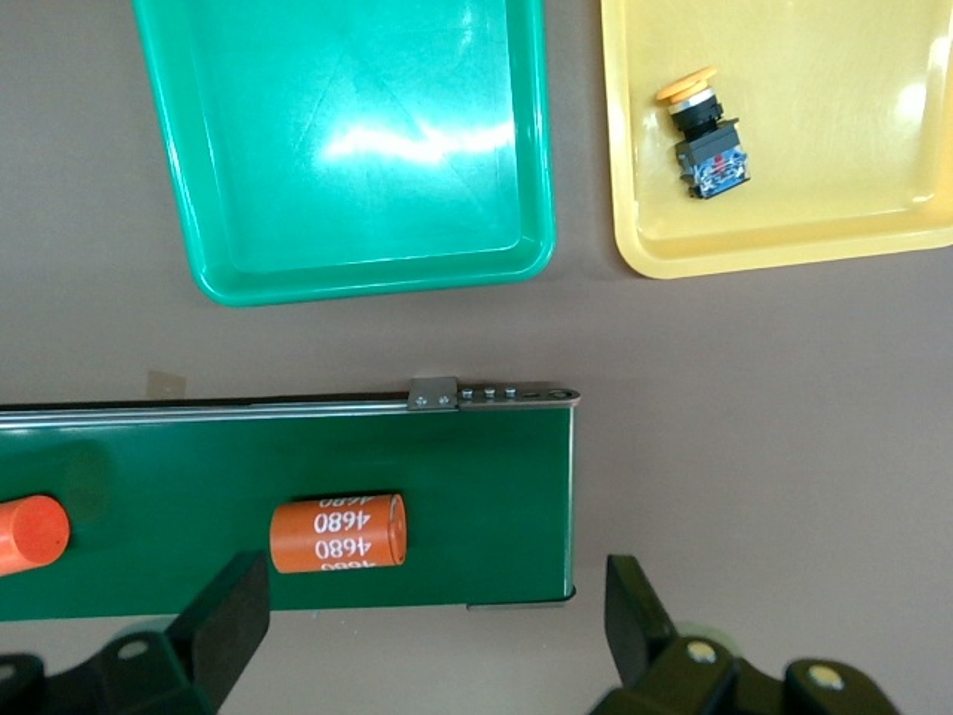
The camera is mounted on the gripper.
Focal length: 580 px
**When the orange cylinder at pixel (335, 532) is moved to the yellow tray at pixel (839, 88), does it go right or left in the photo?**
right

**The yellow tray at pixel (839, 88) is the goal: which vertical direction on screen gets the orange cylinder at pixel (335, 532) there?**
up

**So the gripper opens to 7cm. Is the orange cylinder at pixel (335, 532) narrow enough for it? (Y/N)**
Y

